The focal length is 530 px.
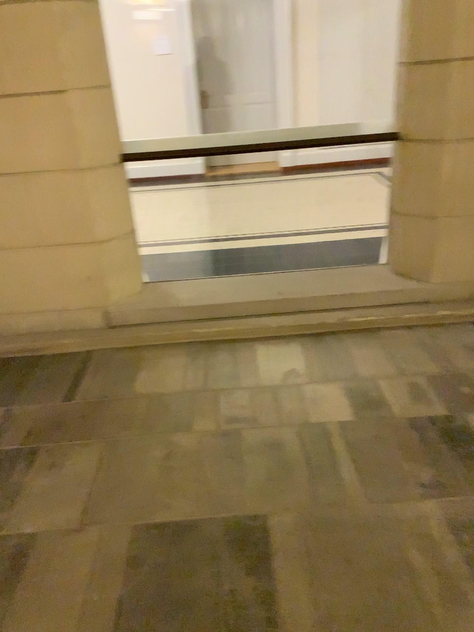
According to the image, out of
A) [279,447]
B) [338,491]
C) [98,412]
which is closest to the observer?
[338,491]

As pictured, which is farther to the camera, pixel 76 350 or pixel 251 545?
pixel 76 350

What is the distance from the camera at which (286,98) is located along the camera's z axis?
2943 millimetres

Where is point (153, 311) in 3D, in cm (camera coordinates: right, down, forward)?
(-49, 1, 308)

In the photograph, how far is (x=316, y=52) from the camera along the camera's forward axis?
2.85m

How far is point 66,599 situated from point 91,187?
6.64 feet

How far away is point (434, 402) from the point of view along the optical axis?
2.25 m

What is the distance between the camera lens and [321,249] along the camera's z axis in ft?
13.7

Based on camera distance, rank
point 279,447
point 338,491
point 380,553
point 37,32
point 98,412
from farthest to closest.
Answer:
1. point 37,32
2. point 98,412
3. point 279,447
4. point 338,491
5. point 380,553

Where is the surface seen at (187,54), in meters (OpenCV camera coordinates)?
(-0.26, -1.38, 2.85)

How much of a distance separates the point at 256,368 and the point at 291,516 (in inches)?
38.2

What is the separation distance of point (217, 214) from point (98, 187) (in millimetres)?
2105

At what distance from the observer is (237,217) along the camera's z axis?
188 inches

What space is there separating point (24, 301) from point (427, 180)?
241 cm

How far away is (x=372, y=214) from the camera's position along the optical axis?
4469 millimetres

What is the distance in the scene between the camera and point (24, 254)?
2.98 metres

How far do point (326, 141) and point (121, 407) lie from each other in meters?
1.82

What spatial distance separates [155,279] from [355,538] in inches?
96.2

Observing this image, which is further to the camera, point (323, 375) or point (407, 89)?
point (407, 89)

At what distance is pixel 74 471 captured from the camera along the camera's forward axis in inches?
79.4

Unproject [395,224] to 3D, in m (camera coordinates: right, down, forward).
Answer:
(0.95, -0.51, 3.15)

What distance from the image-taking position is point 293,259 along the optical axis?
13.4 feet

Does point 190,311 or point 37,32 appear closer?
point 37,32
